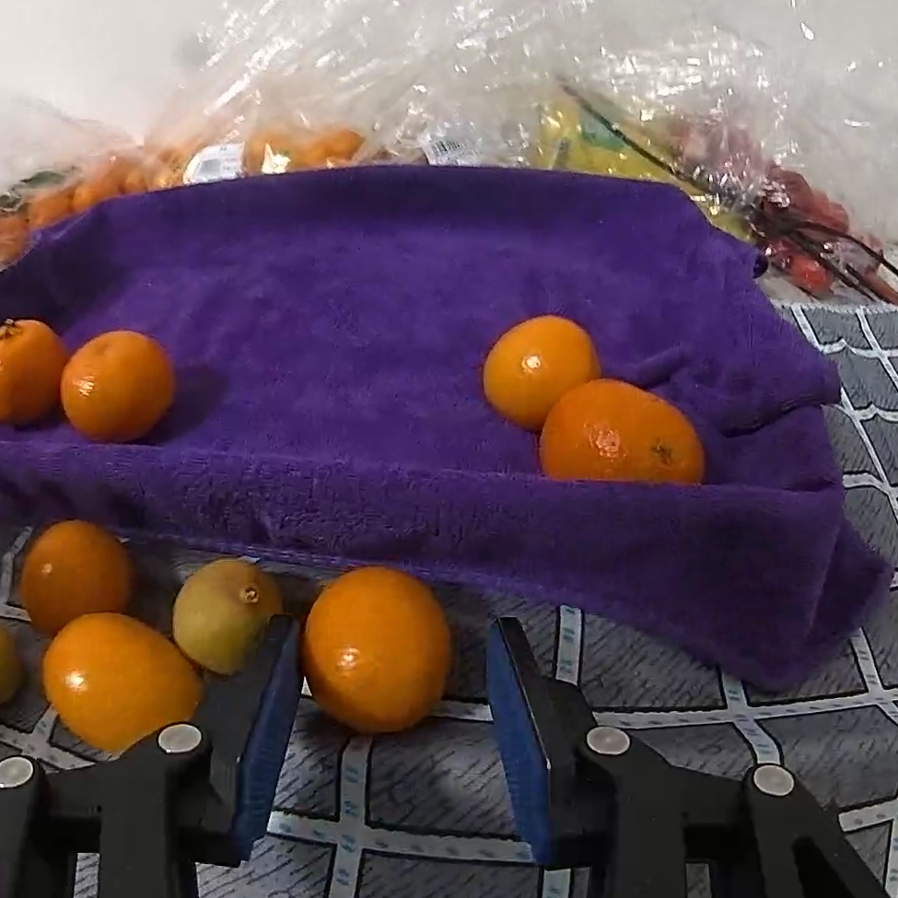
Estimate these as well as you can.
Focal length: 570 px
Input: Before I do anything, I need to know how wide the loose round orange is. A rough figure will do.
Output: ~3 centimeters
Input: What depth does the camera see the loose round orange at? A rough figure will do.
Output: ~10 centimeters
